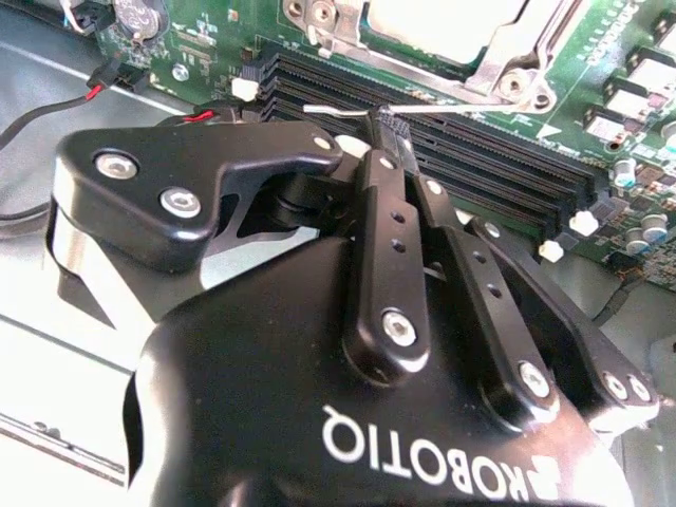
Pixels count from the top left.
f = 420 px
Which is nearest the camera out of the cpu cover near (533, 54) and the green motherboard near (212, 43)?
Answer:
The cpu cover
Give me the range from the camera to the thin silvery locking lever near (321, 109).
Answer:
7 inches
Which is nearest the camera out of point (227, 325) and point (369, 115)?
Answer:
Point (227, 325)
Depth to point (618, 113), please.
Answer:
5 inches
